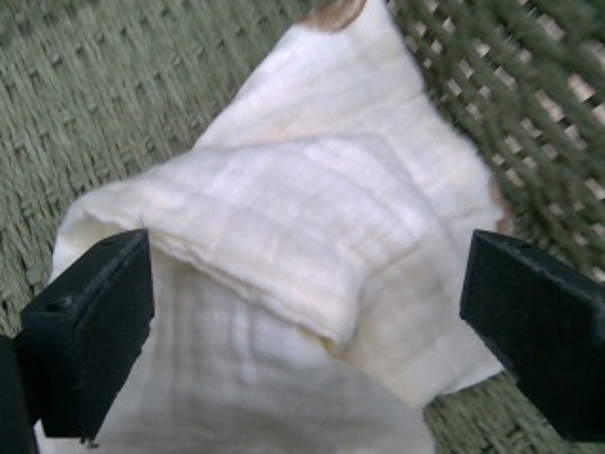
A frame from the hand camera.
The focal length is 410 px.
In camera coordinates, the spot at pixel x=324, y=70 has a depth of 15.1 centimeters.
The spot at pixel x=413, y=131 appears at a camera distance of 15.3 centimeters.
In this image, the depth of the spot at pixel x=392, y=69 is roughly 15.5 centimeters.
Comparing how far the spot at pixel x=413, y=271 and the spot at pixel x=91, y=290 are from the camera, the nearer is the spot at pixel x=91, y=290.
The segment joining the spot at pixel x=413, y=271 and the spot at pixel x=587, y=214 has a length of 5.7 centimeters.
